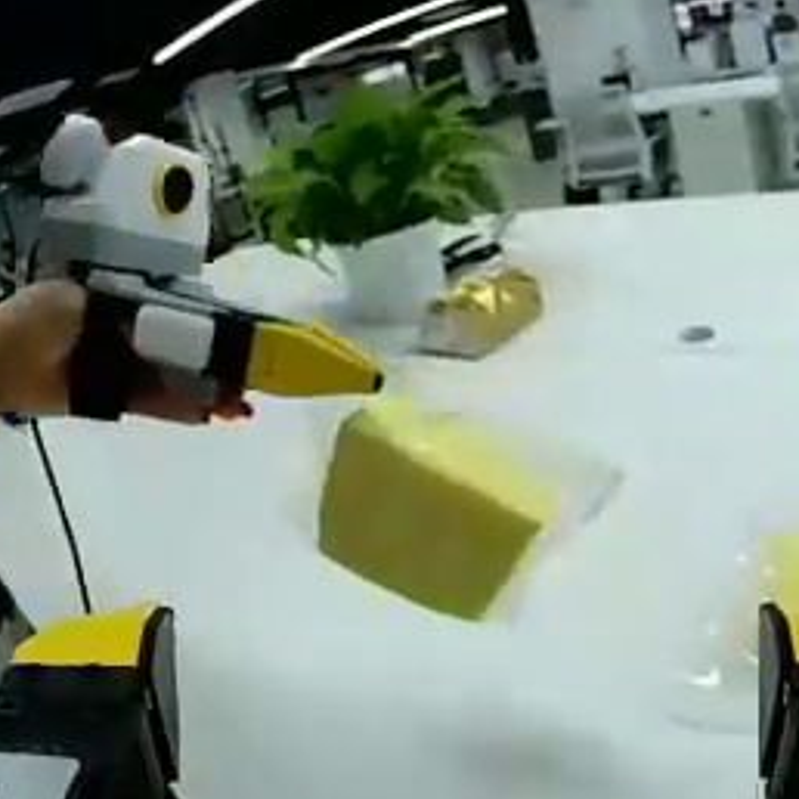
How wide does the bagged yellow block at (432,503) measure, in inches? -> 3.2 in.
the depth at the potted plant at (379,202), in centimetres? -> 85.9 cm.
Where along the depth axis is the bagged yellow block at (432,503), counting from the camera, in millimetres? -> 226 mm.
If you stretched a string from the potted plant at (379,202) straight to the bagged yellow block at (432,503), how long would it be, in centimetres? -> 68.1 cm.
